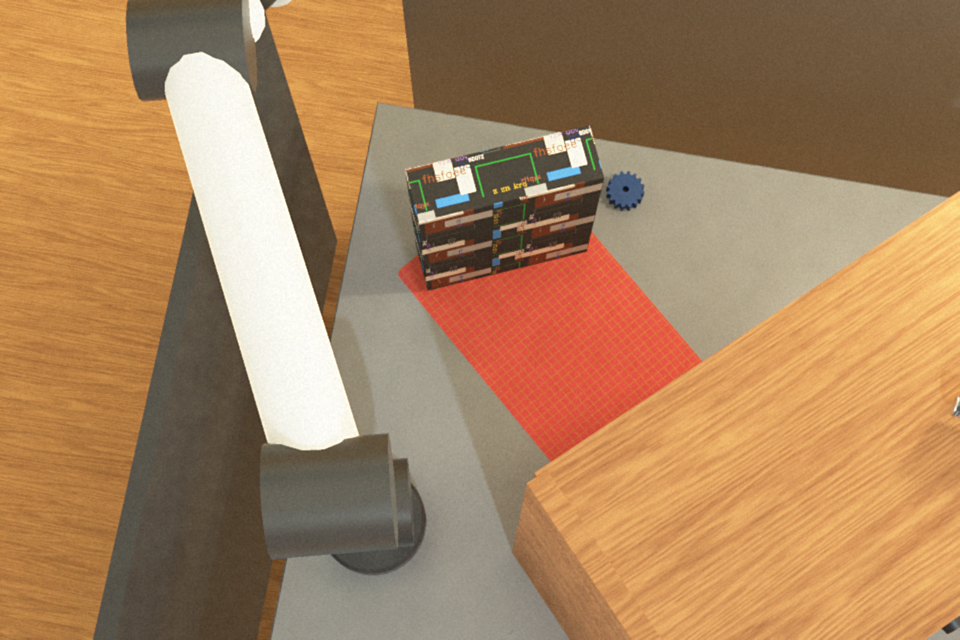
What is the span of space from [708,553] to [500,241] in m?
0.614

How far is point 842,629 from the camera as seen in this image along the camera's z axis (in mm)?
1198

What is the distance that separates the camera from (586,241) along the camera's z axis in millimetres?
1841

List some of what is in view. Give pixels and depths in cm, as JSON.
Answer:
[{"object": "box", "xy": [505, 207], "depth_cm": 163.1}]

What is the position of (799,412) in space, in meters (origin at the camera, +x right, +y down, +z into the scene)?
(0.238, 0.069, 1.233)

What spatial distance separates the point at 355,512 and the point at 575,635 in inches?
20.64

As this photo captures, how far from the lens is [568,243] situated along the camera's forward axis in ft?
6.003

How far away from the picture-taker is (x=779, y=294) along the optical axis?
6.160 feet

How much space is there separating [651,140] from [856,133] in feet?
1.023

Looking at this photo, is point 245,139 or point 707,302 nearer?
point 245,139

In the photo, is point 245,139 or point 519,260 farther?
point 519,260

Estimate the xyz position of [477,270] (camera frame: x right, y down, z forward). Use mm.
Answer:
(-3, -55, 1844)

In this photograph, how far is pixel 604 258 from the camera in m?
1.886

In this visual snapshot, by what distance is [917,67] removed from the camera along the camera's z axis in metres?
2.011

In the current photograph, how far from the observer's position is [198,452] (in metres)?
1.795

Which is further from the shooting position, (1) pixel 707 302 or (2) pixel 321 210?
(2) pixel 321 210

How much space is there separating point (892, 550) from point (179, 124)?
2.151 ft

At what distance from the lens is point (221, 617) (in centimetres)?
213.2
